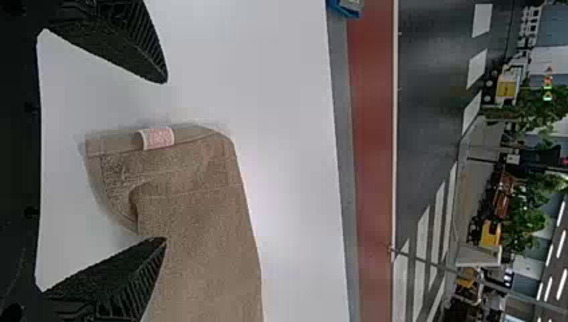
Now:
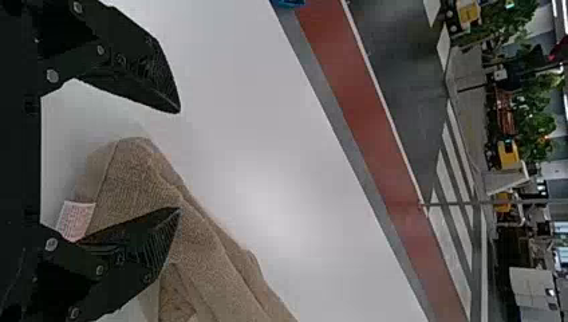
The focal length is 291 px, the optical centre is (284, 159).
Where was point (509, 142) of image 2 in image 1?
[495, 225]
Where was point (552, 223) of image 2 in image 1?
[504, 314]
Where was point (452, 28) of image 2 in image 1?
[485, 98]
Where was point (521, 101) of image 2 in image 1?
[522, 191]
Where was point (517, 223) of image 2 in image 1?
[472, 301]
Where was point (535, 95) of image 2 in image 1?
[536, 191]
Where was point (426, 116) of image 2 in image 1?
[429, 169]
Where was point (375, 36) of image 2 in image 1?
[412, 76]
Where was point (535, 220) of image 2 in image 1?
[489, 305]
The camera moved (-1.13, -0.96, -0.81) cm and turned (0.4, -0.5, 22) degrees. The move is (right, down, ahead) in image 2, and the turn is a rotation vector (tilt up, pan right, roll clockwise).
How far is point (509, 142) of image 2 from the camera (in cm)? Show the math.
Same point in image 1: (495, 225)
Lens distortion: small
Without the rotation = (495, 225) rotated by (-0.4, 0.5, -22) degrees = (509, 143)
Parallax in y = 143 - 142 = 1 px, too small to triangulate
Estimated depth ~ 776.5 cm
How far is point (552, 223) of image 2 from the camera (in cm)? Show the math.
Same point in image 1: (504, 314)
Lens distortion: small
Without the rotation = (504, 314) rotated by (-0.4, 0.5, -22) degrees = (552, 222)
Parallax in y = 222 - 223 = -1 px, too small to triangulate
Estimated depth ~ 829.7 cm
